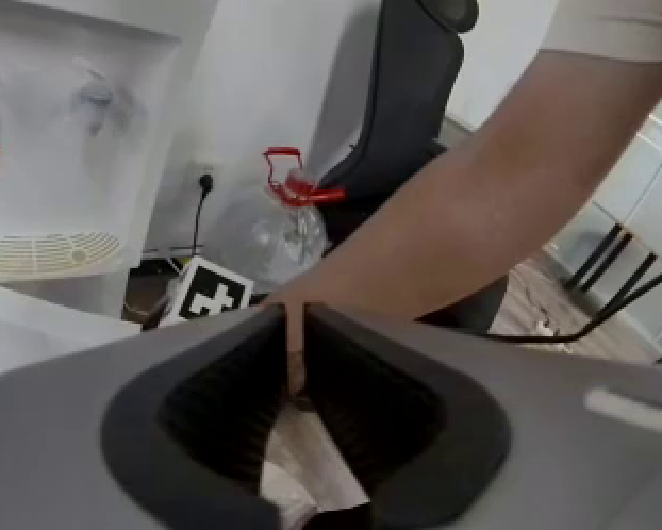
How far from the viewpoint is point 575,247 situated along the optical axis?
110.19 inches

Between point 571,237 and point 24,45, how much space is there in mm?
3688

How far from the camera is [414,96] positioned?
80.5cm

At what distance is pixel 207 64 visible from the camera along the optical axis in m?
0.53

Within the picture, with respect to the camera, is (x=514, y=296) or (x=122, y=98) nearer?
(x=122, y=98)

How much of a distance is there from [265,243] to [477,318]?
53.7 cm

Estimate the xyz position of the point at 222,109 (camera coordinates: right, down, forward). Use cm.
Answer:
(-24.5, -34.1, 63.3)

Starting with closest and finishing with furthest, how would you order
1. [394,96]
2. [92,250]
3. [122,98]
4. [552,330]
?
[122,98]
[92,250]
[394,96]
[552,330]

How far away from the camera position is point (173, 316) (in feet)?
0.81

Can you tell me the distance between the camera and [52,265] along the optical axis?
321mm

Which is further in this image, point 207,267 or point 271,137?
point 271,137

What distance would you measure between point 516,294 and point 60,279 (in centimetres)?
229.0

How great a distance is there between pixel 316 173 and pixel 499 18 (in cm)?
108.3

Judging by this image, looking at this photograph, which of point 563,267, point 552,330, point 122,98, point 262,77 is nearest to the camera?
point 122,98

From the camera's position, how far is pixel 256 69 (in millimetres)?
604

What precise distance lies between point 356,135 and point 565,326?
6.573ft

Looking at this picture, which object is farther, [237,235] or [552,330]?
[552,330]

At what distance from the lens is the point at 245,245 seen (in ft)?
2.22

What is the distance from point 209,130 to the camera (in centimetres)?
65.6

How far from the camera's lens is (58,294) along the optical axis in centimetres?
38.6

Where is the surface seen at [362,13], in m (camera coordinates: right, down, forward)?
(0.103, -0.628, 0.653)

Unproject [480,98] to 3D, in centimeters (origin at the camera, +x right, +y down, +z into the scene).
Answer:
(75.7, -75.6, 137.0)

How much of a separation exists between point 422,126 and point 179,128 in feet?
2.33
